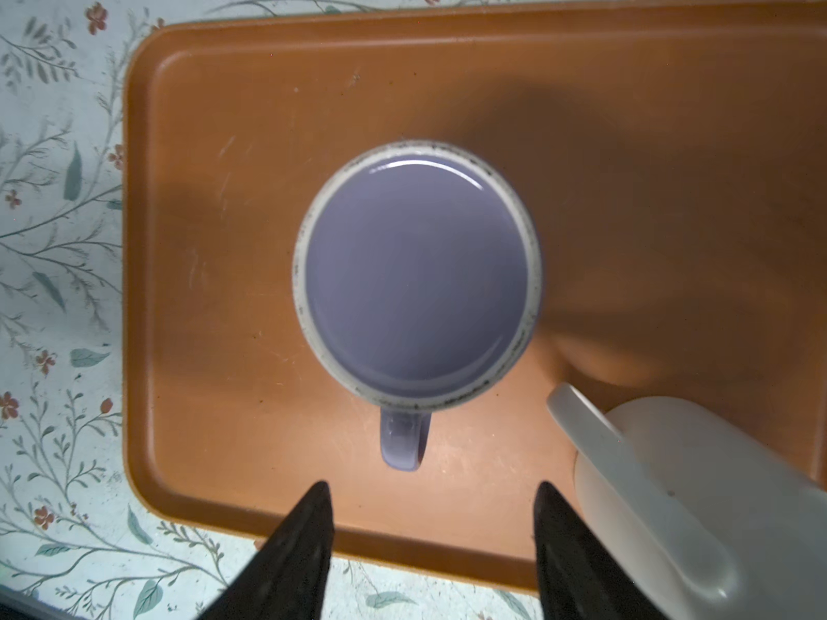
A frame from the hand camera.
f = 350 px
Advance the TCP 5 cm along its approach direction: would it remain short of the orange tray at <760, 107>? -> yep
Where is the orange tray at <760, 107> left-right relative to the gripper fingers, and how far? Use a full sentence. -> Seen from the wrist camera, the orange tray at <760, 107> is offset from the fingertips by 15.2 cm to the right.
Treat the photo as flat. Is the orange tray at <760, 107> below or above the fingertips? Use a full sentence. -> In the photo, the orange tray at <760, 107> is above the fingertips.
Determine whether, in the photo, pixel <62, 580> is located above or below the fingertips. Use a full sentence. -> Pixel <62, 580> appears below the fingertips in the photo.
